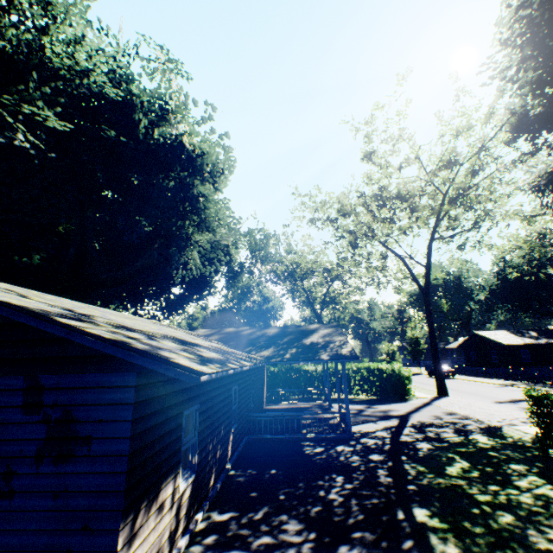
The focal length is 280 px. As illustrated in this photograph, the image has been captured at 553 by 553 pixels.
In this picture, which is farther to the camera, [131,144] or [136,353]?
[131,144]

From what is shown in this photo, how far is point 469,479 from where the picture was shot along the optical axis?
8438 mm

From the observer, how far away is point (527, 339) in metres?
40.2

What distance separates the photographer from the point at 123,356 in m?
4.00

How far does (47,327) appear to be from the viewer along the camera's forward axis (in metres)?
4.20

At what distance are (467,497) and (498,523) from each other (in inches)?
47.3

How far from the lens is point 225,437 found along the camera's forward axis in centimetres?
955

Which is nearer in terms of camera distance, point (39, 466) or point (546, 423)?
point (39, 466)

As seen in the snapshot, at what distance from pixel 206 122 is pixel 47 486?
26308 millimetres

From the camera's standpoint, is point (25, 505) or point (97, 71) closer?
point (25, 505)

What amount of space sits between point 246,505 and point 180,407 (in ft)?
12.3

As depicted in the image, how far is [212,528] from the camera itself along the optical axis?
6.41 meters

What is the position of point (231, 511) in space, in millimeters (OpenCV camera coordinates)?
(-1161, 6024, 7074)

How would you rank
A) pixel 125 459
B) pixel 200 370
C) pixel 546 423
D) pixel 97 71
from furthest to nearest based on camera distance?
pixel 97 71 > pixel 546 423 > pixel 125 459 > pixel 200 370

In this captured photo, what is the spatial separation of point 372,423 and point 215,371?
577 inches

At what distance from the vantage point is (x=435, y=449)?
11.1 metres

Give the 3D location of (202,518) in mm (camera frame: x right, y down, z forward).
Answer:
(-1819, 5968, 6809)

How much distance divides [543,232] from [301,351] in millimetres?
49404

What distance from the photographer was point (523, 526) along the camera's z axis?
6.10 metres

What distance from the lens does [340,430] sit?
13.0 m

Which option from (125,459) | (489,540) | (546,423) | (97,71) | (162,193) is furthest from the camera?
(162,193)

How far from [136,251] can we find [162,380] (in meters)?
21.7

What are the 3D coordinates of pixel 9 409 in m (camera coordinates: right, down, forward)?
(-4.26, 2.11, 4.41)
